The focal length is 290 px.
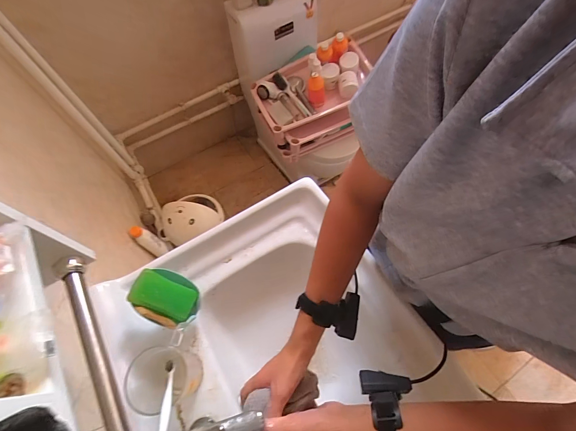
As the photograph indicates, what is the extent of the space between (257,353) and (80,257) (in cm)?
39.8

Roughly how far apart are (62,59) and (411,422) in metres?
1.49

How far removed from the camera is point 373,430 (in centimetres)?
36.3

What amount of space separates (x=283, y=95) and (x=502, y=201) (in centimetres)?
101.7

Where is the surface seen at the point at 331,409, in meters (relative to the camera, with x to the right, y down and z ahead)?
(0.059, 0.264, 0.397)

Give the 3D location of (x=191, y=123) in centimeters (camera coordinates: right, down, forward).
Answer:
(-48.6, -46.4, 147.5)

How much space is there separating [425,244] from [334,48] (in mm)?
994

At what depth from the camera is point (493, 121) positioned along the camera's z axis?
0.536 feet

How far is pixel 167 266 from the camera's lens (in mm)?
555

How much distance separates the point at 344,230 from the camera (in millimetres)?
412

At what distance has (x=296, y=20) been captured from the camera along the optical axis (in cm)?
116.7

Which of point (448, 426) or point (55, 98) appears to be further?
point (55, 98)

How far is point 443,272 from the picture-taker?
0.28 metres

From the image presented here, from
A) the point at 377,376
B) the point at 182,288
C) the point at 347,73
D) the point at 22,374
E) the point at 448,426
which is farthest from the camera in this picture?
the point at 347,73

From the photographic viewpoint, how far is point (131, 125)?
1334 millimetres

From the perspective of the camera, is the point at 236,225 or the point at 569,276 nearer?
the point at 569,276

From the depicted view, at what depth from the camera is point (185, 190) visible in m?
1.62

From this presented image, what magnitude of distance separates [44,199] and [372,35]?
1.75m

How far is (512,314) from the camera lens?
253 mm

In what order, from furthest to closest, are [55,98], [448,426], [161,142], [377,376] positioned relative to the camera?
[161,142], [55,98], [377,376], [448,426]

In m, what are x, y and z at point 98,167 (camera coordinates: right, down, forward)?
(-0.651, -0.165, 1.002)

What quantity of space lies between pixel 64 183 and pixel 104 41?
85.6 cm

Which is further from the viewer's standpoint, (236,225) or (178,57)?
(178,57)
